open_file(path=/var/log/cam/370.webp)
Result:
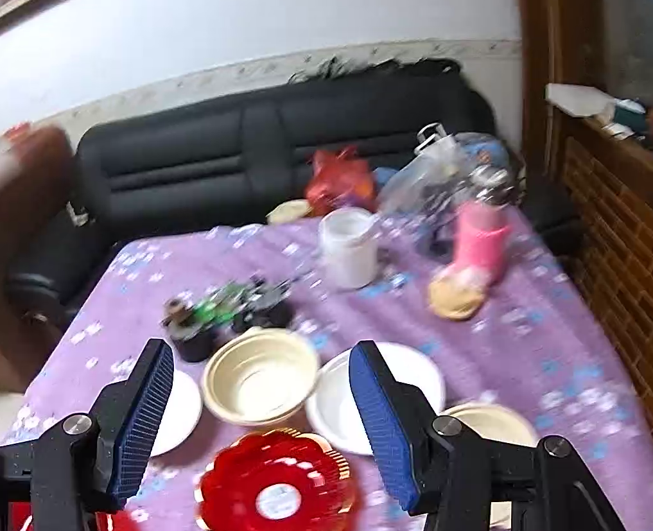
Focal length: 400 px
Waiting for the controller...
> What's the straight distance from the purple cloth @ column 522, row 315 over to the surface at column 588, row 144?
870 mm.
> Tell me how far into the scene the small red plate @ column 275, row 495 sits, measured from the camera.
382 mm.
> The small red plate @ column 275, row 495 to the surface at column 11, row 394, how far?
1678 mm.
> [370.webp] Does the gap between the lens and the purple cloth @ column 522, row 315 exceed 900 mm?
No.
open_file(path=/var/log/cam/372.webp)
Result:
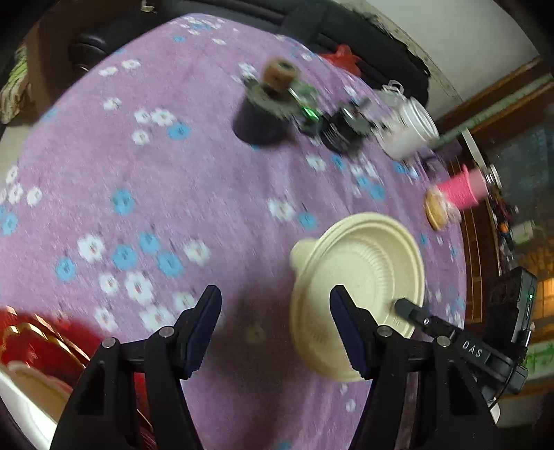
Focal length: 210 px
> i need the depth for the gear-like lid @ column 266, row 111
175 mm.
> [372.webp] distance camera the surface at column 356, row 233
160 mm.
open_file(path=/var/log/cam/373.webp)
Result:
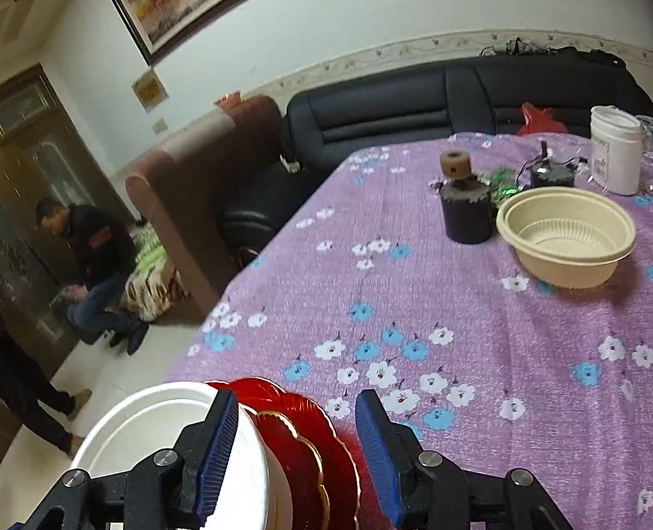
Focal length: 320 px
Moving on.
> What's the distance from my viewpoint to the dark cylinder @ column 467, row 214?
303 mm.
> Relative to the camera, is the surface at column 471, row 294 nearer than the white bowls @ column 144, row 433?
No.
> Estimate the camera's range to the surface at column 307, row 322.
304 mm.
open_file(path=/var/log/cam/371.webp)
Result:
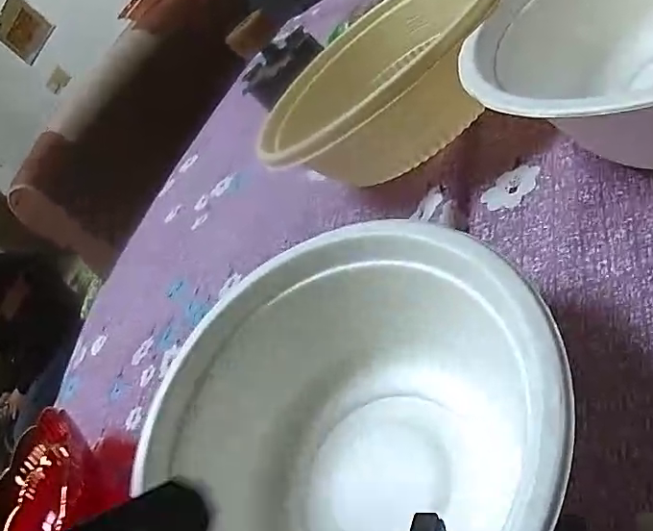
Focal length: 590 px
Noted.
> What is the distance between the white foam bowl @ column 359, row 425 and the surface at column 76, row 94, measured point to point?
1527 mm.
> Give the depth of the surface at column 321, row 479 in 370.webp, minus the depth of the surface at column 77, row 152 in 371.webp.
-972 mm.
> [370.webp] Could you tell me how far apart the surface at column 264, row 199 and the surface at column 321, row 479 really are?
1255 mm.
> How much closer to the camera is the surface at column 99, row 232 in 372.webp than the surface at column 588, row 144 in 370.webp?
897 mm.
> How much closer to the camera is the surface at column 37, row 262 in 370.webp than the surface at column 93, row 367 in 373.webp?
555 mm.
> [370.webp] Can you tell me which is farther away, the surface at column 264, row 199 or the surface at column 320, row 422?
The surface at column 264, row 199.
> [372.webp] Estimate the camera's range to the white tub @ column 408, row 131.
275 mm.
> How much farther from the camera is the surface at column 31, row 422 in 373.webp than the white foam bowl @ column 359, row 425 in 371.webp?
772 mm.
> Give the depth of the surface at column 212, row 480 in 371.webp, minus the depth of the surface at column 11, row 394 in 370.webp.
-1132 mm.
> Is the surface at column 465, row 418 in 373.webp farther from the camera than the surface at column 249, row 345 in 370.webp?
No.
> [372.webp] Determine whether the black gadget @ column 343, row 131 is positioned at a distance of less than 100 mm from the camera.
No.
